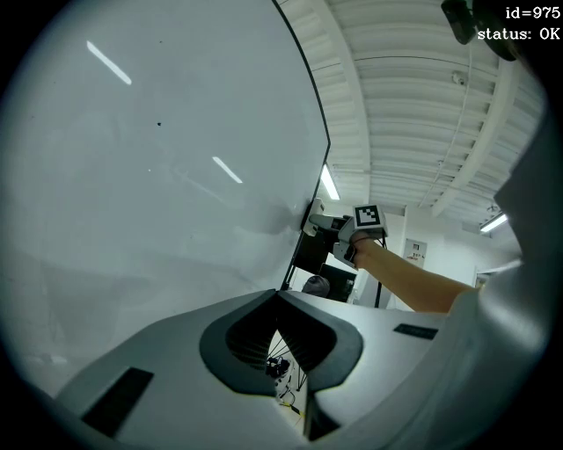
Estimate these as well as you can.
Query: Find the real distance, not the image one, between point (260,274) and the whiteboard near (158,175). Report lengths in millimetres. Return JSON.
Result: {"answer_mm": 256}
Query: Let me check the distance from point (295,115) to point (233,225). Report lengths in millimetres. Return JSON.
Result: {"answer_mm": 275}
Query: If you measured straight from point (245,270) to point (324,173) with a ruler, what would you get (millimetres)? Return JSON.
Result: {"answer_mm": 2115}
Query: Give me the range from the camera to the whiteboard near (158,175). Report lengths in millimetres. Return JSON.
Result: {"answer_mm": 96}
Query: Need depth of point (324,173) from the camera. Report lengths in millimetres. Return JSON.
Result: {"answer_mm": 2005}
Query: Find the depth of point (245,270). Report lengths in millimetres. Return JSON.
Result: {"answer_mm": 233}
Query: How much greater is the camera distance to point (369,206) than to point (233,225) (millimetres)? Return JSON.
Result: {"answer_mm": 100}
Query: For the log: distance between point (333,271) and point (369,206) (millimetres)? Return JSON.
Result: {"answer_mm": 1245}
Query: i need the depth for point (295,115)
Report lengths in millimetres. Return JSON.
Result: {"answer_mm": 255}
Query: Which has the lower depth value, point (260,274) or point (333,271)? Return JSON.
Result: {"answer": "point (260,274)"}
